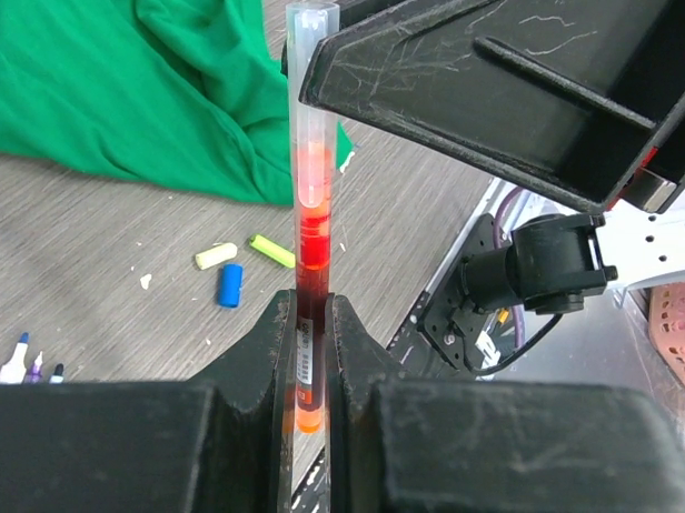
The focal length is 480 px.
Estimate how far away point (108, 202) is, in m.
0.335
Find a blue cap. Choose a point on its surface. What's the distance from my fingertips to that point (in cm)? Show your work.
Where the fingertips would meet: at (305, 307), depth: about 14.9 cm
Blue cap: at (229, 285), depth: about 35.9 cm
Ahead = object depth - fingertip depth = 35.9 - 14.9 = 21.0 cm
Right of the fingertips: about -6.0 cm
Down from the fingertips: about 0.9 cm
Distance = sqrt(ahead^2 + right^2 + down^2) = sqrt(21.0^2 + (-6.0)^2 + 0.9^2) = 21.9 cm
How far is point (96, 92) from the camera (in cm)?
33.1
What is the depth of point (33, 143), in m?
0.290
